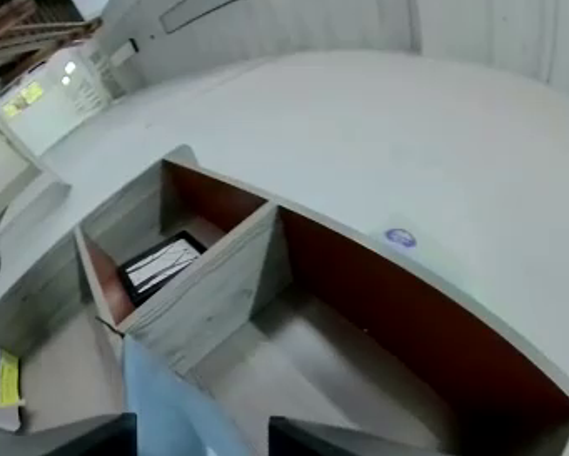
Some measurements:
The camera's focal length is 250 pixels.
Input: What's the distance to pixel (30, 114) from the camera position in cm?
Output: 323.4 cm
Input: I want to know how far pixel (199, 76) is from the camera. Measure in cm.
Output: 222.3 cm
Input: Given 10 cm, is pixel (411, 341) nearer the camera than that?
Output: no
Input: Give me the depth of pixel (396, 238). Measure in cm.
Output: 22.0 cm
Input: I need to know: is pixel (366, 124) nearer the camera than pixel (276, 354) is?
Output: no
